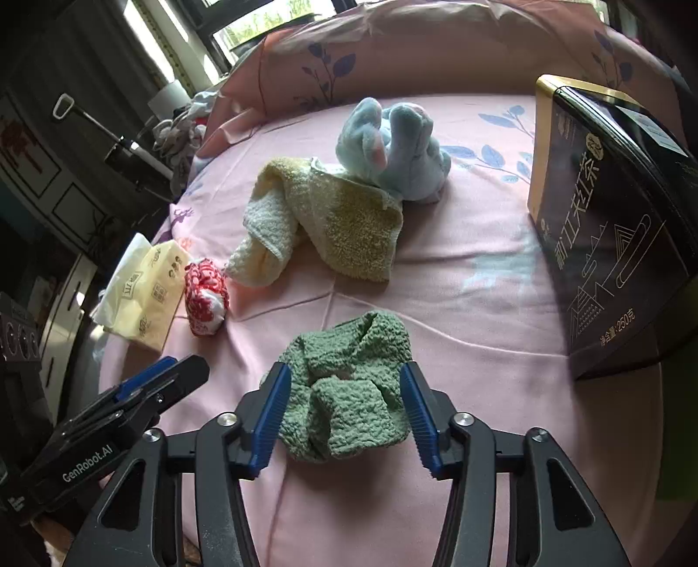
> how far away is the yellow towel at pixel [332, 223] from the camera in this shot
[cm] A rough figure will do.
20 cm
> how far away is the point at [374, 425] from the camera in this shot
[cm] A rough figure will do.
11 cm
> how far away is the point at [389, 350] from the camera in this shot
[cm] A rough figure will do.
13 cm
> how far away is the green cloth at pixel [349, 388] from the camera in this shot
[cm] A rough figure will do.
12 cm
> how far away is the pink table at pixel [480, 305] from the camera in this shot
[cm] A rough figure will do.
16 cm
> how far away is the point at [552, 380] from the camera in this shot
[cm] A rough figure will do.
12 cm
